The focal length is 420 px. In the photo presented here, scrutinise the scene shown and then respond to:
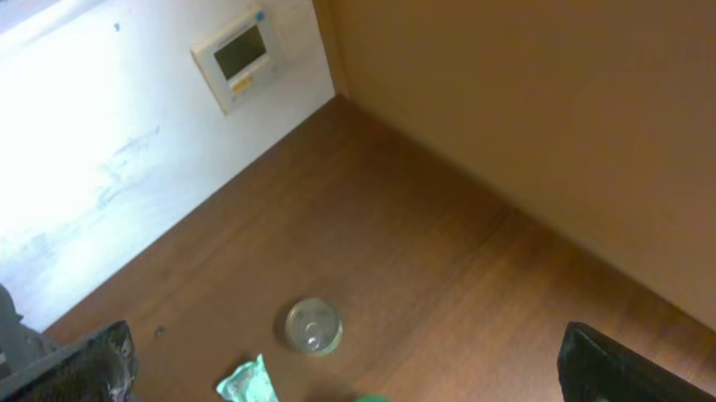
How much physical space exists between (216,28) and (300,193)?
296 millimetres

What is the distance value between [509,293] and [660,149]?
0.882 ft

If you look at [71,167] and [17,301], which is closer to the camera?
[71,167]

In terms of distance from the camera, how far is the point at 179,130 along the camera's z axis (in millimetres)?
619

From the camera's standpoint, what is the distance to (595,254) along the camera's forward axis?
0.616 m

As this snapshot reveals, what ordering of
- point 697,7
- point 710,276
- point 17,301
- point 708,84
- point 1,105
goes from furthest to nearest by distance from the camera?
point 17,301 > point 710,276 > point 1,105 > point 708,84 > point 697,7

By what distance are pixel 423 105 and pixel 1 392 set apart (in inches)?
25.89

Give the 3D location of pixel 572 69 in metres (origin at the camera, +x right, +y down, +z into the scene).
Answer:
(0.227, -0.139, 0.439)

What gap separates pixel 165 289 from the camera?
66.4 cm

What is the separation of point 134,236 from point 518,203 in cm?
62.7

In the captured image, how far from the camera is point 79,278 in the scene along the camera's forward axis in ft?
2.120

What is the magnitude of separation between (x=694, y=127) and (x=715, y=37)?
9.0 cm

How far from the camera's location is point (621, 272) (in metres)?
0.599

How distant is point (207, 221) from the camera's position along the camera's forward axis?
28.47 inches

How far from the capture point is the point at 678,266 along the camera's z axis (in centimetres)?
51.8

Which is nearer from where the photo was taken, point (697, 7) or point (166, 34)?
point (697, 7)

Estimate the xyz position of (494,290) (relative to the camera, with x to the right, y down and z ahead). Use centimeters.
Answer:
(19.5, 12.9, 60.6)

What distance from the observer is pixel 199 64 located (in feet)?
1.873

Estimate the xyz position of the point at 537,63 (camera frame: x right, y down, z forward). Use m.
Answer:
(0.201, -0.154, 0.464)

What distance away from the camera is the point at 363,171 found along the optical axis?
2.437ft

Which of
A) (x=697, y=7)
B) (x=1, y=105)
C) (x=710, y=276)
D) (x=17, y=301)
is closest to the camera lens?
(x=697, y=7)

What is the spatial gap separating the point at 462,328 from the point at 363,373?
149 mm
